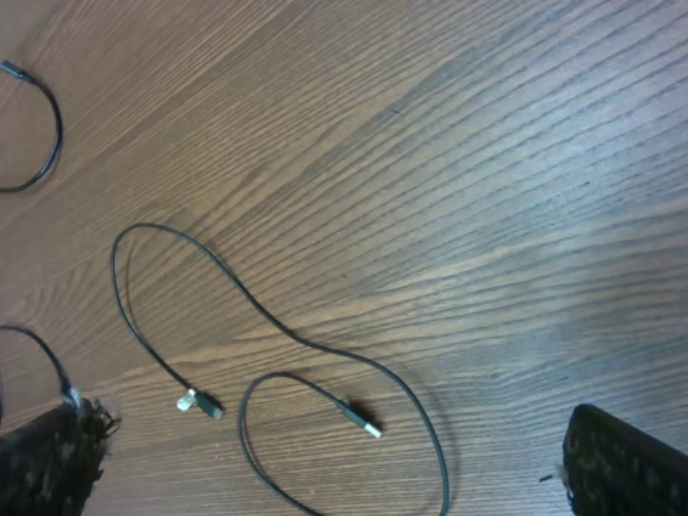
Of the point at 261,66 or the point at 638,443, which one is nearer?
the point at 638,443

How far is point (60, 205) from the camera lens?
48.7 centimetres

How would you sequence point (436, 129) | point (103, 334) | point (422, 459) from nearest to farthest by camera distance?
point (436, 129) < point (422, 459) < point (103, 334)

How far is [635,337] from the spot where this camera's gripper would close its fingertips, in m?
0.23

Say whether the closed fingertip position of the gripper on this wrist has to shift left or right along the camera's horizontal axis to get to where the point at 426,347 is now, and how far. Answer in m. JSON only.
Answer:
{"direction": "right", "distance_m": 0.055}

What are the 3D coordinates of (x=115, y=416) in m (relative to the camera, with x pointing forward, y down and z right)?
(0.471, 0.162, -0.233)

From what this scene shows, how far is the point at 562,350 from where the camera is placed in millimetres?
271

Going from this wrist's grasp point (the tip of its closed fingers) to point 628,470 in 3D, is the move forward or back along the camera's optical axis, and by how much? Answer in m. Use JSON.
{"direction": "back", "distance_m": 0.020}

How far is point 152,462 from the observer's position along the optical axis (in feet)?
1.48

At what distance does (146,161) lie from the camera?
421mm

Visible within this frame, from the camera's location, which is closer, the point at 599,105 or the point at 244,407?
the point at 599,105

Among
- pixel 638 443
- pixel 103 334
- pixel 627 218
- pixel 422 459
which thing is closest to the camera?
pixel 638 443

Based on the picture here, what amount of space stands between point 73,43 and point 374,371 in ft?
1.42

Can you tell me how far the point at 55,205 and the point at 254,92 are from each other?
0.28 metres

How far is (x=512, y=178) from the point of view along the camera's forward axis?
0.907 ft

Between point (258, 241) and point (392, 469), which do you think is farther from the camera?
point (258, 241)

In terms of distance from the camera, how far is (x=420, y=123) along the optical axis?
0.30m

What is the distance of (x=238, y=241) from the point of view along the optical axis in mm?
377

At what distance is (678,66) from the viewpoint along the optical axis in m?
0.23

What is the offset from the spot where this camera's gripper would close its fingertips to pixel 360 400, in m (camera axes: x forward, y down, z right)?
(0.241, 0.068, 0.013)

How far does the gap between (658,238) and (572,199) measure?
47 millimetres

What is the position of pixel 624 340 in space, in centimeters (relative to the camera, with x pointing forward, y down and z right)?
(25.5, 4.5, 15.4)

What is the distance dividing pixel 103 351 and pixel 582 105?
0.47m

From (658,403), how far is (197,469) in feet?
1.20

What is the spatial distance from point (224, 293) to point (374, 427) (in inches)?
6.44

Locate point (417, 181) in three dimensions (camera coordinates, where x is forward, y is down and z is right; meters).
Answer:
(0.304, -0.050, 0.048)

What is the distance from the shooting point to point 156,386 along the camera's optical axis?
43.8 cm
